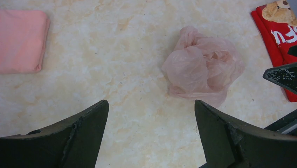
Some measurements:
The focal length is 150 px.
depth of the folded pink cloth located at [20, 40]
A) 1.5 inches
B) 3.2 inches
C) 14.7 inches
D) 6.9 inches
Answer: C
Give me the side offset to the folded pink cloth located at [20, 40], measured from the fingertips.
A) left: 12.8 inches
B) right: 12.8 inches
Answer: A
